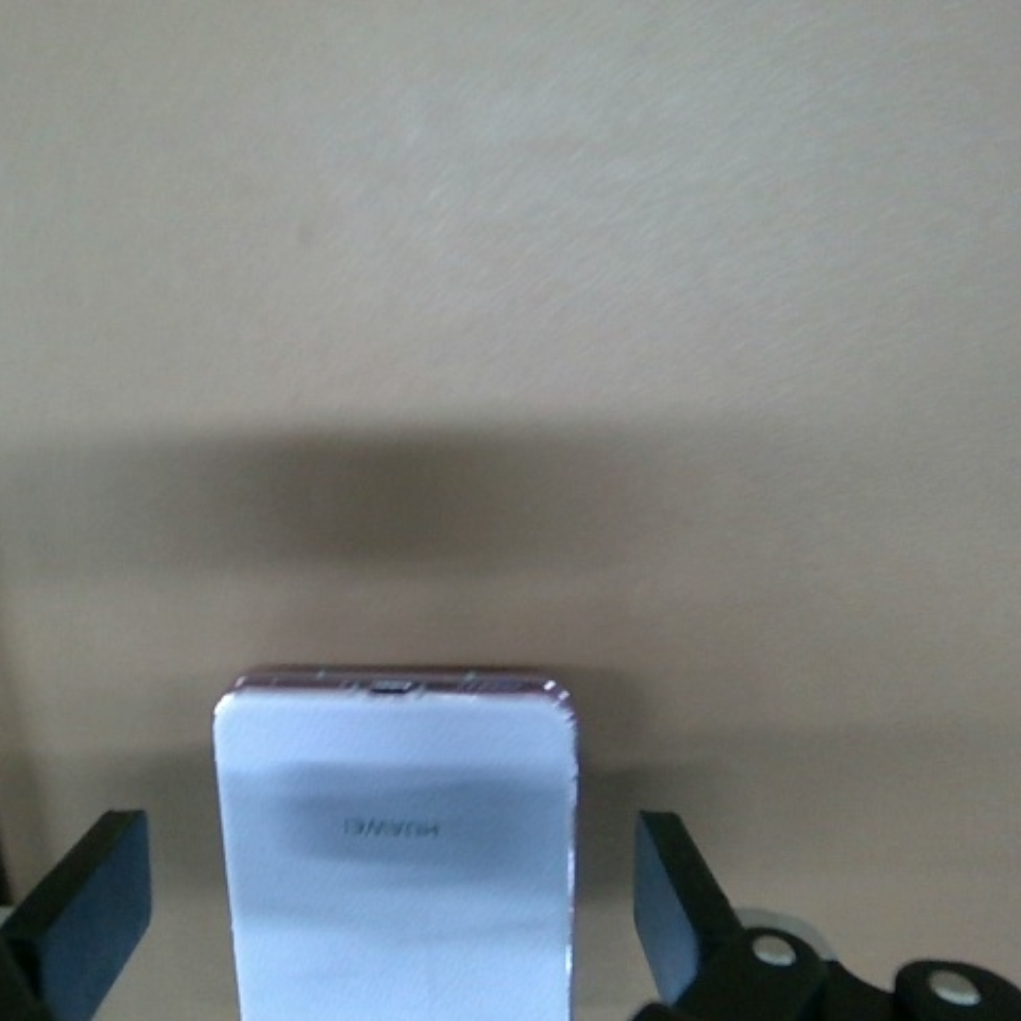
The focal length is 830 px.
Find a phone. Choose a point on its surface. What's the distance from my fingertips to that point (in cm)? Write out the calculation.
Where the fingertips would meet: at (393, 831), depth ≈ 16.4 cm
Phone: at (398, 802), depth ≈ 16.9 cm
Ahead = object depth − fingertip depth = 16.9 − 16.4 = 0.5 cm
Right of the fingertips ≈ 0.1 cm
Down from the fingertips ≈ -0.4 cm
Straight-line distance = √(ahead² + right² + down²) = √(0.5² + 0.1² + (-0.4)²) = 0.6 cm
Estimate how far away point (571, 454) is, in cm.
16.8
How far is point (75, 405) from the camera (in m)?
0.170
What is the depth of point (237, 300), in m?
0.164
